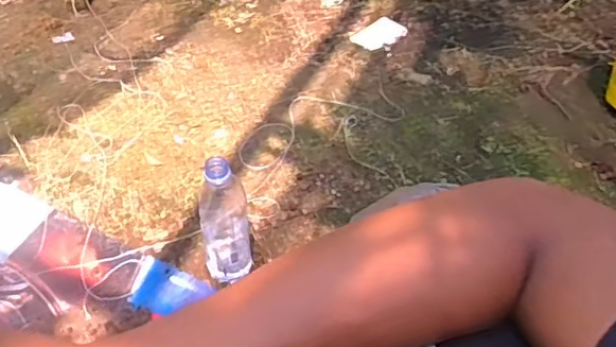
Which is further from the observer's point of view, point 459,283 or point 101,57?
point 101,57

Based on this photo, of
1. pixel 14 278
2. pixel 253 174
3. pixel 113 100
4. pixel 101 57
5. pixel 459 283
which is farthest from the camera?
pixel 101 57

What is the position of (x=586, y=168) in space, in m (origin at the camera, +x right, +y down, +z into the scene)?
(0.478, -0.013, 1.128)

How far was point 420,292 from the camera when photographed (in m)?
0.31

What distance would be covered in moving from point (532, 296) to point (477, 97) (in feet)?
3.29

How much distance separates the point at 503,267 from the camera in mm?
314

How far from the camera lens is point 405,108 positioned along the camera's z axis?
1.22 m

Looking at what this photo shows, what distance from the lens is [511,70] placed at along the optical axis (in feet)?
4.38

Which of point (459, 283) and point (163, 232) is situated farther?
point (163, 232)

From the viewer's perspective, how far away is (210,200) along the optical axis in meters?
0.81

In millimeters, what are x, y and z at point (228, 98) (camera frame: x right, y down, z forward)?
(-162, -153, 1205)

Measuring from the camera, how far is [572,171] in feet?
3.66

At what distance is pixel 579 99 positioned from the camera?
1256 millimetres

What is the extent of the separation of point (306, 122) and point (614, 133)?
0.56m

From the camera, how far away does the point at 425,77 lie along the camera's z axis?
1.32 meters

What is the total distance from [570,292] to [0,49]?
4.535ft

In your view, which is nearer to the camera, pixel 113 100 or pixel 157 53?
pixel 113 100

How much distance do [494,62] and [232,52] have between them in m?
0.57

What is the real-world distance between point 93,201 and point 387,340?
77.4 cm

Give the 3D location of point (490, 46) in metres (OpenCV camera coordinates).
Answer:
(0.406, -0.290, 1.416)

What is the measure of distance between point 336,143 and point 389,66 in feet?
1.05

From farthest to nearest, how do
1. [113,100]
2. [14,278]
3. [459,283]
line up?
[113,100]
[14,278]
[459,283]

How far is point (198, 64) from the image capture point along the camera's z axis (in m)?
1.30
